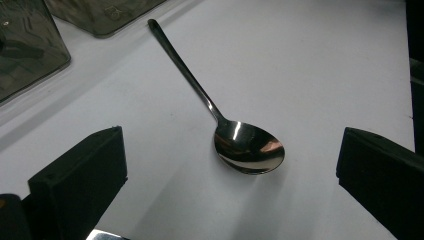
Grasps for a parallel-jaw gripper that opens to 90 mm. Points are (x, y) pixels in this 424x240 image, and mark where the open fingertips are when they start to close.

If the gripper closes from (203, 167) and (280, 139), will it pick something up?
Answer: Yes

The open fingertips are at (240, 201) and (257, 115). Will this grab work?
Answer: Yes

